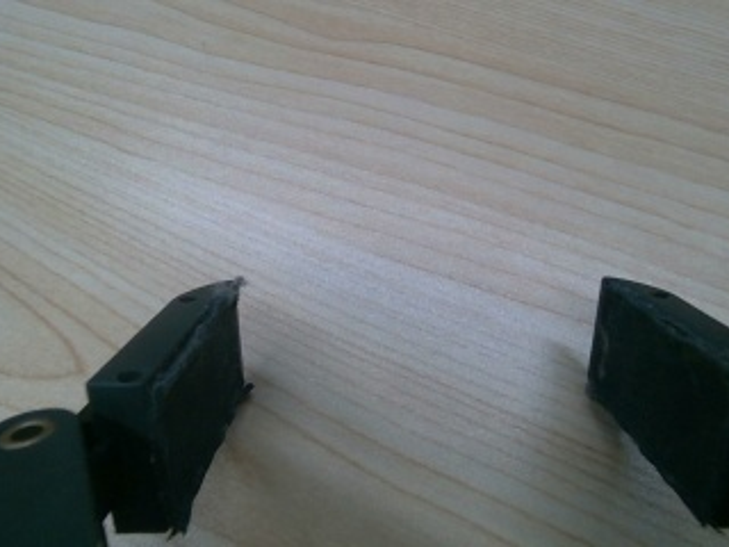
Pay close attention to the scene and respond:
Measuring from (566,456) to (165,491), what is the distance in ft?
0.260

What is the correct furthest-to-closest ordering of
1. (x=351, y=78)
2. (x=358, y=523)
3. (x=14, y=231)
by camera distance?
(x=351, y=78) → (x=14, y=231) → (x=358, y=523)

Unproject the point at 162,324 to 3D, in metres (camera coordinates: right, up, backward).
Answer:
(-0.030, -0.008, -0.073)

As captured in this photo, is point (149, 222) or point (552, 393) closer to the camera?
point (552, 393)

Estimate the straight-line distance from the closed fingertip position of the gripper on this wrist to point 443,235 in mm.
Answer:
25

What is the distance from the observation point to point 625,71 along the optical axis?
156 millimetres

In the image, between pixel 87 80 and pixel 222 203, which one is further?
pixel 87 80

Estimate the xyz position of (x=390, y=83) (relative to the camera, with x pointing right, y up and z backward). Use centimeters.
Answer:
(0.8, 5.9, -15.4)

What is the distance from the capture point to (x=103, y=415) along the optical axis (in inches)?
2.34

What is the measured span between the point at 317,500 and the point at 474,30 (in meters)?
0.151

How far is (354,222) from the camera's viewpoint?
0.130 metres

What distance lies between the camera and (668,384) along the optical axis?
72mm

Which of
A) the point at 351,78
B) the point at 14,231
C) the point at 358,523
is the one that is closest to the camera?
the point at 358,523

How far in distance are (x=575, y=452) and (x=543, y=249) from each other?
0.162ft

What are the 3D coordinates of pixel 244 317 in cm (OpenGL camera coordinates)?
(-2.8, -1.1, -11.8)

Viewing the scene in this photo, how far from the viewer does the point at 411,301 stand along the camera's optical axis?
4.70 inches

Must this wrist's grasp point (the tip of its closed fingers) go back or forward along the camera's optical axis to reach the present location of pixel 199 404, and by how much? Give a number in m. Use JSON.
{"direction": "back", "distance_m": 0.040}

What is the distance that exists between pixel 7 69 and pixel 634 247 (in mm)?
194

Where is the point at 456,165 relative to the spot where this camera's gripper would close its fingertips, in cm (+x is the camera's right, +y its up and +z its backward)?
(1.5, 3.7, -2.7)

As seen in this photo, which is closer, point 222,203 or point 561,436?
point 561,436

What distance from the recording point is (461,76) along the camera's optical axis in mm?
155

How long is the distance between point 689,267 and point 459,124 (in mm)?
73

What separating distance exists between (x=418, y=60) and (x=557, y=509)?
13.2cm

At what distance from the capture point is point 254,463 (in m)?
0.102

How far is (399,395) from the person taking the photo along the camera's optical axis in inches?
4.29

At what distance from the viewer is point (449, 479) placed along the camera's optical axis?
101mm

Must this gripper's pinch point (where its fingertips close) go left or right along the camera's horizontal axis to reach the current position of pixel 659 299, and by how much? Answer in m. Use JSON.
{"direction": "right", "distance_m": 0.037}
